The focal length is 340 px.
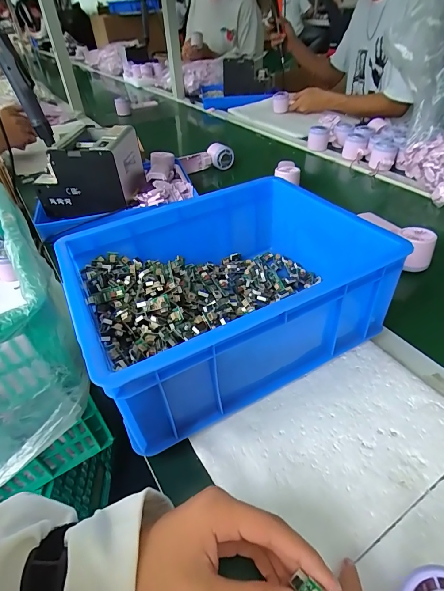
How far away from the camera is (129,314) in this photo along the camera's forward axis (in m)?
0.328

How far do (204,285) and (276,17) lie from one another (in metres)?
1.126

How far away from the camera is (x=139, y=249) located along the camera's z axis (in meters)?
0.477

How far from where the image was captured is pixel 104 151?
1.871ft

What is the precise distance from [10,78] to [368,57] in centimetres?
106.8

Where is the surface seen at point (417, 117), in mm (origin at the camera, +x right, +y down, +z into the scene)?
(410, -374, 703)

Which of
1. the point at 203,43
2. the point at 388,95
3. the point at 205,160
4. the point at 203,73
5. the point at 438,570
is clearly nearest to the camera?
the point at 438,570

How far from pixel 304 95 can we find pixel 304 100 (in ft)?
0.060

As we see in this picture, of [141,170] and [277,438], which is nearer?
[277,438]

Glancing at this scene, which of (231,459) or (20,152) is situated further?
(20,152)

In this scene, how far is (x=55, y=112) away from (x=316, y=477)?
1390 millimetres

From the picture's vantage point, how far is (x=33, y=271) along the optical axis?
1.536 ft

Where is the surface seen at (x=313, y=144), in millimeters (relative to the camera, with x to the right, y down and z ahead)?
(255, -420, 934)

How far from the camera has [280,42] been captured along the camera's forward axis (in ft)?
3.735

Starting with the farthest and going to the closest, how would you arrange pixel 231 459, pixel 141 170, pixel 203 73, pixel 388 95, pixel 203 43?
pixel 203 43, pixel 203 73, pixel 388 95, pixel 141 170, pixel 231 459

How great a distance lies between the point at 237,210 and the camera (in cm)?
51.1

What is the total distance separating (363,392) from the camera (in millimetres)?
367

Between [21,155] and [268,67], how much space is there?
0.908 meters

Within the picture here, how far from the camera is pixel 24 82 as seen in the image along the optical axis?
619 mm

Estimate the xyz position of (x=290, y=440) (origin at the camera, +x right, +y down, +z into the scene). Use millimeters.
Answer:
(68, 144, 334)

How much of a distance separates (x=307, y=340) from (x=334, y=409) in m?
0.079

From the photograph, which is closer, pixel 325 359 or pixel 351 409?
pixel 351 409

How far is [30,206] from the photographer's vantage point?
2.779ft
